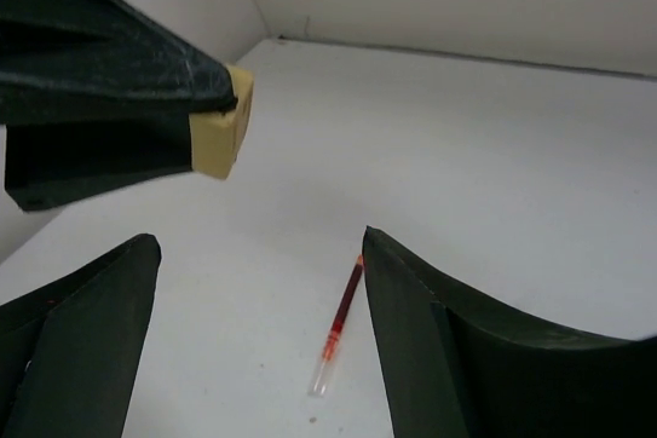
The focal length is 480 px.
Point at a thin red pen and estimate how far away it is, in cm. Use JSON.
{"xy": [327, 358], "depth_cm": 41.1}
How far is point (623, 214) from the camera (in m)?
0.412
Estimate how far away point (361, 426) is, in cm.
36.5
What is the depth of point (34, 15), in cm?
13.1
